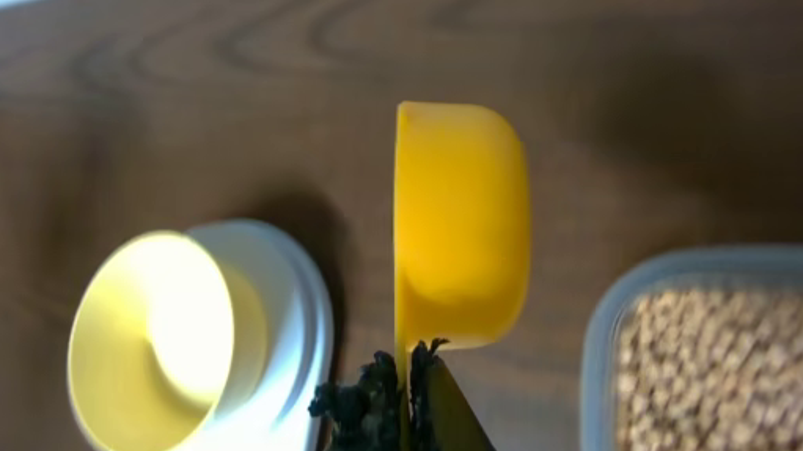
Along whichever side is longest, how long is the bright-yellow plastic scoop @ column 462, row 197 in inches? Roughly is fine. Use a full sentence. In the real world, the longest dimension of the bright-yellow plastic scoop @ column 462, row 197 is about 2 inches.
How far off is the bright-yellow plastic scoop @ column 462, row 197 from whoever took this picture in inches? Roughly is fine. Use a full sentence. The camera is separated from the bright-yellow plastic scoop @ column 462, row 197 by 4 inches.
